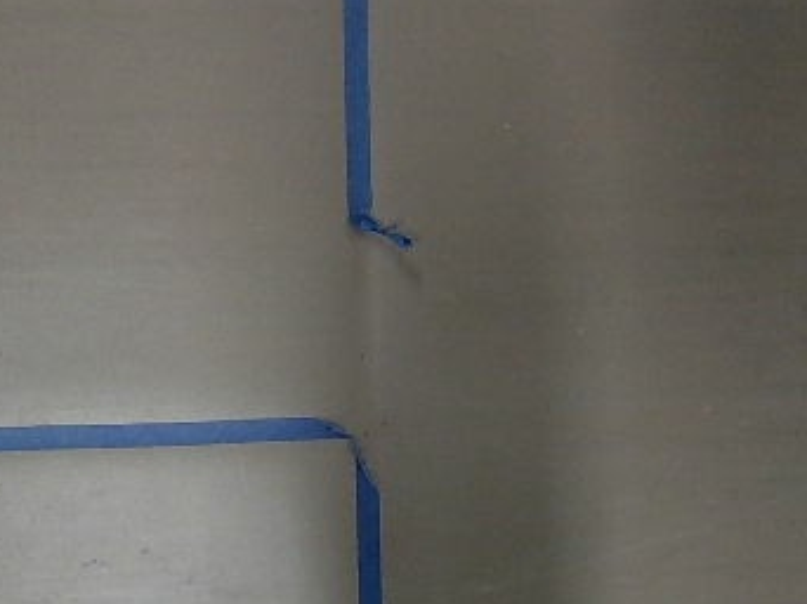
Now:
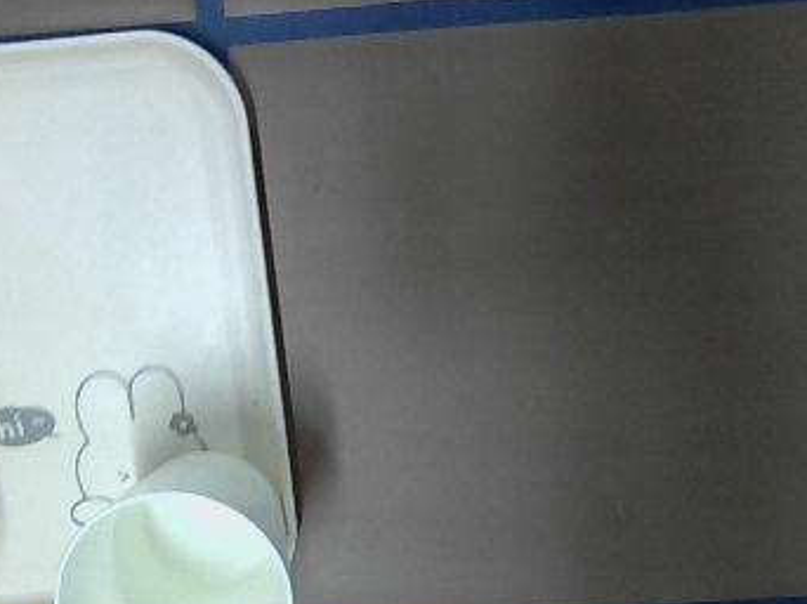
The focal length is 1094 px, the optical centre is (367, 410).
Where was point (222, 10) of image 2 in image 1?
out of view
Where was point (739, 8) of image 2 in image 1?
[238, 447]
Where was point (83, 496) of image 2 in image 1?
out of view
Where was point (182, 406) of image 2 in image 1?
out of view
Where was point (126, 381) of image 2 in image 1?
out of view
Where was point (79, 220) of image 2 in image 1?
out of view
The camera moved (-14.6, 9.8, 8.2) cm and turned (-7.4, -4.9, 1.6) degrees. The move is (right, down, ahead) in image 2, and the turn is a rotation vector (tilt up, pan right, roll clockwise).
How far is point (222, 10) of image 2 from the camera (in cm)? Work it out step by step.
Match in image 1: out of view, so can't triangulate
Depth ≈ 38.9 cm
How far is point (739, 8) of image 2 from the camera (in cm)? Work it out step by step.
Match in image 1: (238, 447)
Lens distortion: small
With the camera's turn undone = (238, 447) rotated by (7.4, 4.9, -1.6) degrees = (331, 308)
Shift in x = 331 - 739 = -408 px
Pixels from centre = 331 - 367 = -36 px
Depth = (focal length × move right - pixels from centre × move ahead) / shift = (1094 × (-14.6) - (-36) × 8.2) / (-408) = (-15972.4 - (-295.2)) / (-408) = -15677.2 / (-408) = 38.4 cm
